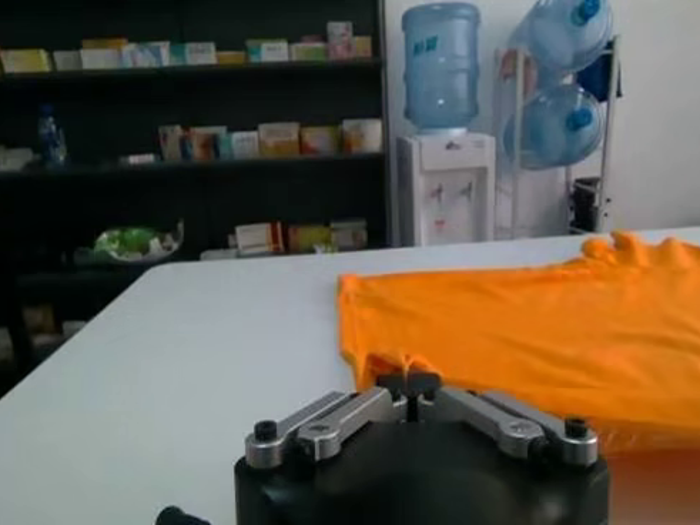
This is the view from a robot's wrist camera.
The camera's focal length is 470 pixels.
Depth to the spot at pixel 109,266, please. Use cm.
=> 180.8 centimeters
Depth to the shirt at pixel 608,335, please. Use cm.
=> 41.6 centimeters
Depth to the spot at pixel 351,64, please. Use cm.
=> 164.7 centimeters
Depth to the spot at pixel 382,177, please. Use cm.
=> 188.6 centimeters
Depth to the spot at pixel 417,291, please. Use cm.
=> 54.7 centimeters
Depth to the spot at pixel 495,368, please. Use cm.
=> 38.3 centimeters
